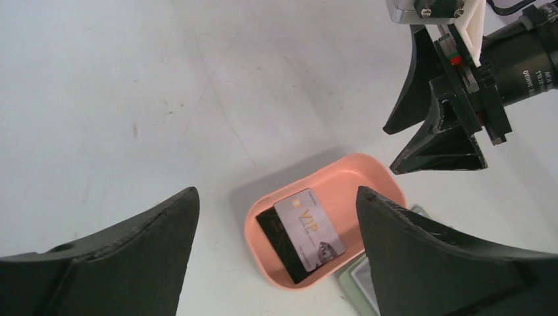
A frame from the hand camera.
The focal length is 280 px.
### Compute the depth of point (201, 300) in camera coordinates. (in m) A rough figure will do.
~0.28 m

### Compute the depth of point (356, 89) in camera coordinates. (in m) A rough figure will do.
~0.45 m

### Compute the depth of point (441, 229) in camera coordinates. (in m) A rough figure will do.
~0.09 m

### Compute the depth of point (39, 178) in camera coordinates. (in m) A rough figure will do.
~0.30 m

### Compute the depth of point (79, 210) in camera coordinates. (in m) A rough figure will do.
~0.30 m

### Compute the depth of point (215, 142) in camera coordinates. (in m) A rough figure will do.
~0.36 m

